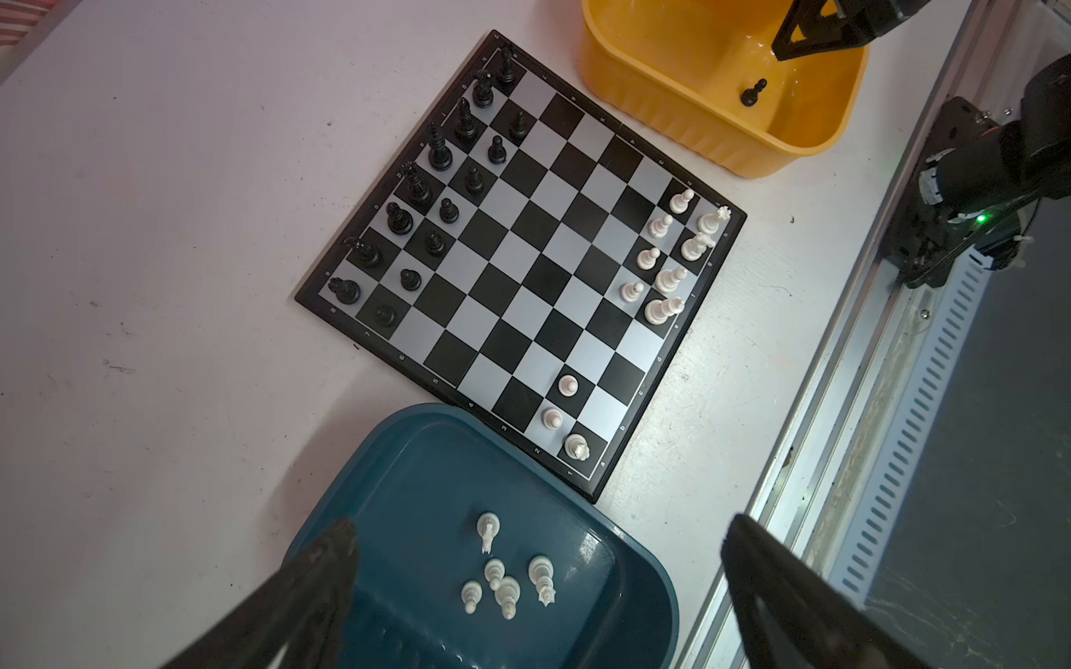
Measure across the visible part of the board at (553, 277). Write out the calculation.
True size ≈ 28.3 cm
Edge pixels: (392, 163), (670, 359)
Size in the image = sqrt((670 - 392)^2 + (359 - 163)^2) = 340 px
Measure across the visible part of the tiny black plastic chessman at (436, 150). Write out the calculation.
True size ≈ 3.3 cm
Edge pixels: (428, 131), (445, 169)
Size in the image = sqrt((445 - 428)^2 + (169 - 131)^2) = 42 px
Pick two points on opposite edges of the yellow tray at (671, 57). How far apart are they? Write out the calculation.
True size ≈ 22.6 cm
Edge pixels: (591, 88), (858, 88)
Size in the image = 858 - 591 = 267 px
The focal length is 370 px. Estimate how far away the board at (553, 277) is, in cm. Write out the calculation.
Depth = focal length * true size / size in the image = 370 * 28.3 / 340 = 30.8 cm
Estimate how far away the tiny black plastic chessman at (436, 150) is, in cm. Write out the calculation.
Depth = focal length * true size / size in the image = 370 * 3.3 / 42 = 29.1 cm
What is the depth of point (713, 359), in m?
0.347
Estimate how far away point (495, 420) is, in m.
0.301
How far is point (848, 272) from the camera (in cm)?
37.4
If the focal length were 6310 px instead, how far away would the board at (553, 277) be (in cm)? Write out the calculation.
Depth = focal length * true size / size in the image = 6310 * 28.3 / 340 = 525.2 cm
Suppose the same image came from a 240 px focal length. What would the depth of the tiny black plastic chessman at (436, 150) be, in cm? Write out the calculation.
Depth = focal length * true size / size in the image = 240 * 3.3 / 42 = 18.9 cm
